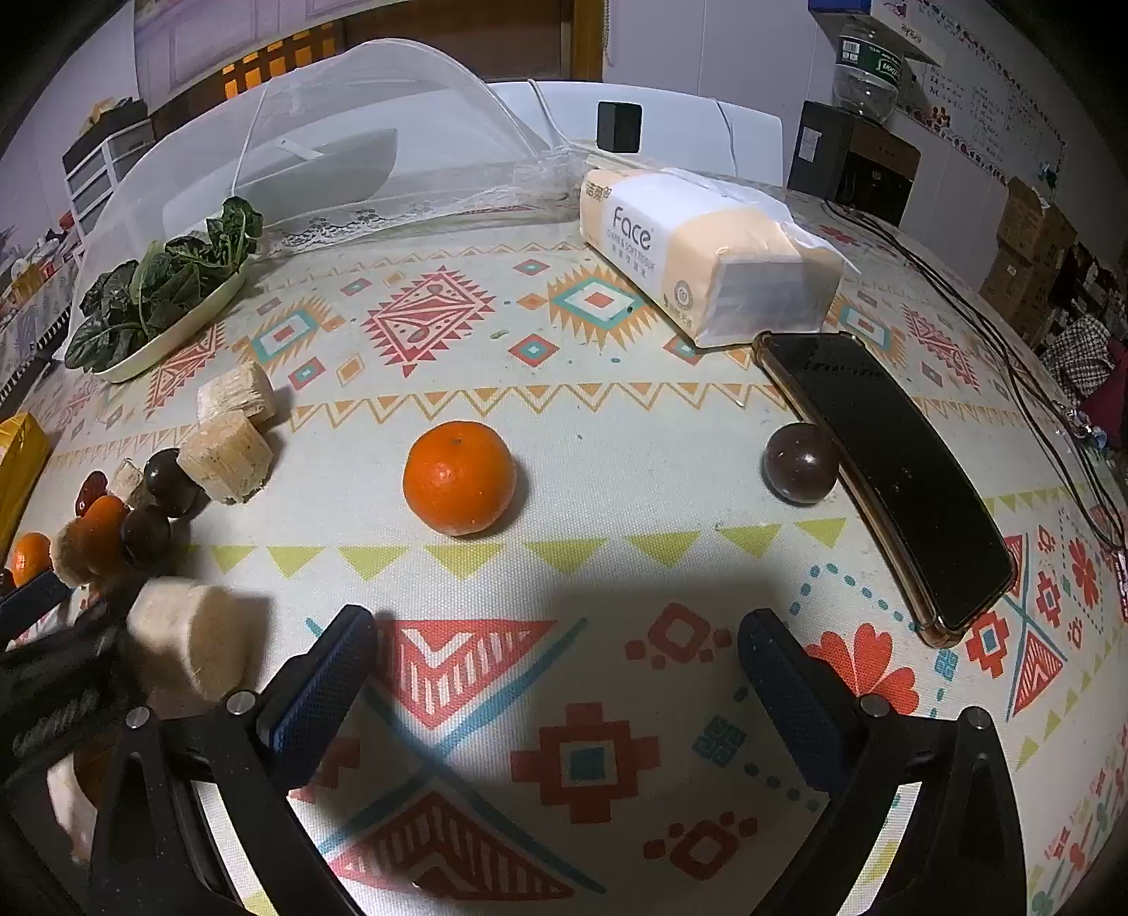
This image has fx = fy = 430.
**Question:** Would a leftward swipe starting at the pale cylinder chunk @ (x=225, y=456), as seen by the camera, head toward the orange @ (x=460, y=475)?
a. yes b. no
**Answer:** b.

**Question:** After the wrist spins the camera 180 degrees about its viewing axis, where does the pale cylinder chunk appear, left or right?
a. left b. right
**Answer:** b.

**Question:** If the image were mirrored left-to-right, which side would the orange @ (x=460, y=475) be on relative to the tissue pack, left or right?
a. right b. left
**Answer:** a.

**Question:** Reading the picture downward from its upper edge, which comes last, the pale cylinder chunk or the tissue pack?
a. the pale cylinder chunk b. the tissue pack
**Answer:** a.

